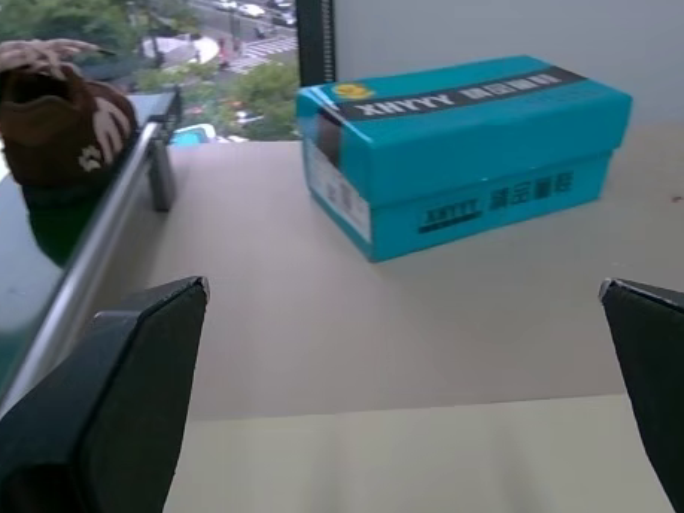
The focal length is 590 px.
- Give the depth of point 169,94 relative to the camera.
- 0.523 m
- Could you tell me how far apart point 118,381 and point 97,230 really are?
- 0.299 m
- ok so point 377,233 and point 97,230, which one is further away from the camera in this shot
- point 377,233
- how far is point 169,94 from point 331,412 in real life
- 0.346 m
- Is point 84,264 nearer the camera than point 118,381, or is it the reverse?
- point 118,381
